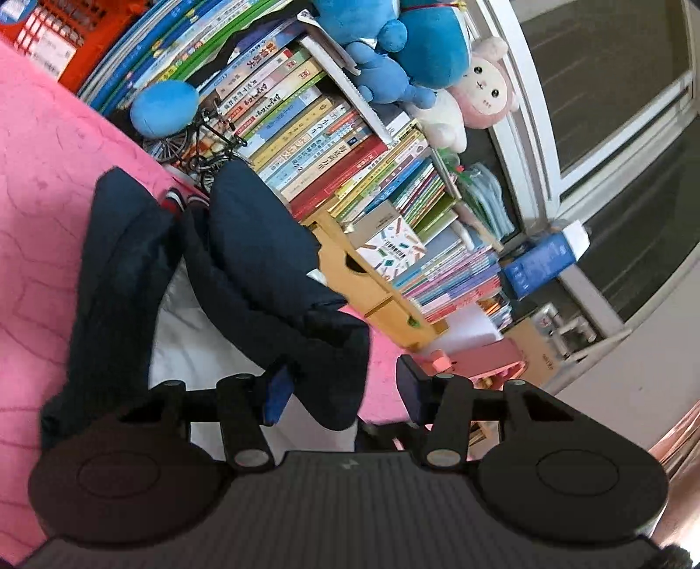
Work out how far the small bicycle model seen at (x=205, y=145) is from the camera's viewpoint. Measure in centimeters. 35.2 centimeters
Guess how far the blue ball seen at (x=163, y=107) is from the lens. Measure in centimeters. 25.3 centimeters
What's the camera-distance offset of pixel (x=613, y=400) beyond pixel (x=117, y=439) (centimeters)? 52.0 centimeters
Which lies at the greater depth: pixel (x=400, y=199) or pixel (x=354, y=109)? pixel (x=400, y=199)
